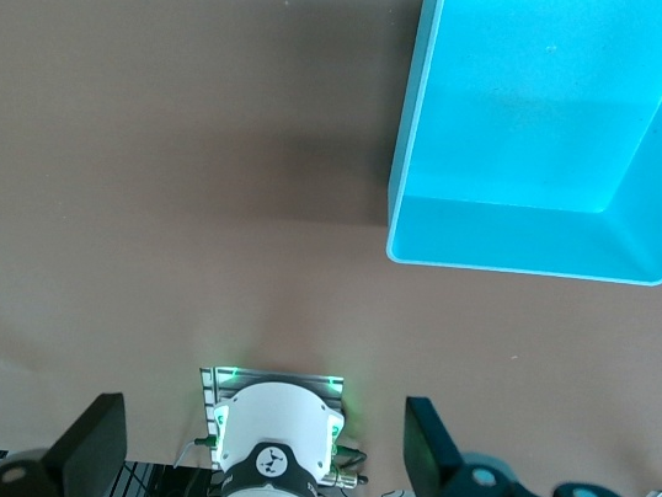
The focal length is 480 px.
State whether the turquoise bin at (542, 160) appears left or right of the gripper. Right
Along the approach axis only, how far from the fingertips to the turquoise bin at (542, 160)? 29.3 cm
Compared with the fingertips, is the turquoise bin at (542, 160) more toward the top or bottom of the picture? Top
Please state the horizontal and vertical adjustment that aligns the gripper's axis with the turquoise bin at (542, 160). 24.0 cm right, 9.7 cm up
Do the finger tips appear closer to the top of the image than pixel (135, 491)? Yes
